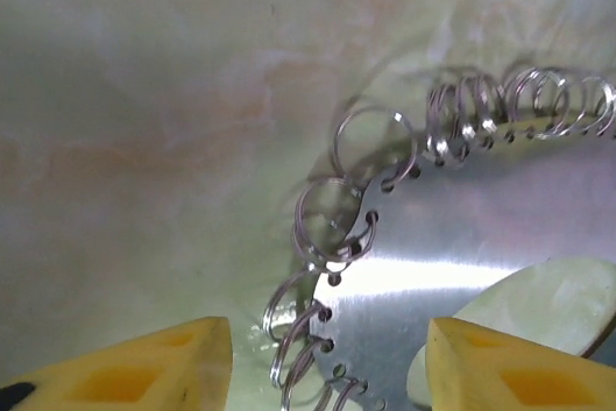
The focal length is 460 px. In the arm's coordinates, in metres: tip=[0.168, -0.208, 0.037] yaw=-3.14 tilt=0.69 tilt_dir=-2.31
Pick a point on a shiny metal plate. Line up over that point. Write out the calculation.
Shiny metal plate: pixel (497, 227)
Where the gripper would land: (278, 280)
Offset right in the picture ~ 0.079 m
Offset up in the picture ~ 0.009 m
Picture right, in the arm's axes = (cos(yaw), sin(yaw)) = (cos(-3.14), sin(-3.14)) = (-1.000, -0.002)
Picture up, in the arm's axes = (-sin(yaw), cos(yaw)) = (0.002, -1.000)
Move = offset right * picture right + offset up * picture up = 0.079 * (-1.000, -0.002) + 0.009 * (0.002, -1.000) = (-0.079, -0.009) m
New position = tip + move = (0.168, -0.208) + (-0.079, -0.009) = (0.089, -0.217) m
Length of the move = sqrt((-0.079)**2 + (-0.009)**2) = 0.080 m
Lined up to begin with (within 0.02 m)? 0.080 >= 0.02, so no
